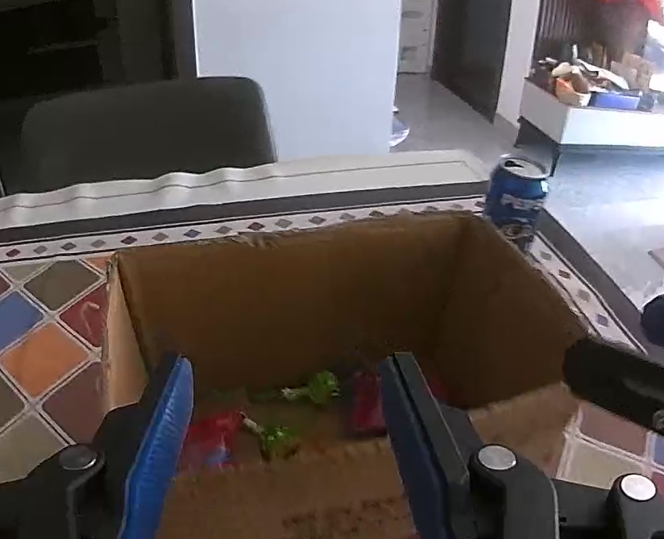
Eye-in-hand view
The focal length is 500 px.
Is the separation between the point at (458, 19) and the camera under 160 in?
yes

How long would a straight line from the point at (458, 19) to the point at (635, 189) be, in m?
1.769 m

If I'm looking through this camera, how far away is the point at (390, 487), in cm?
21.0 cm

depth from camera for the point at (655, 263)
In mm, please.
1758 mm

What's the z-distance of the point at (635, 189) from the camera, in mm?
2255 mm

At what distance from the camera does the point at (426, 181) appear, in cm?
66.1 cm

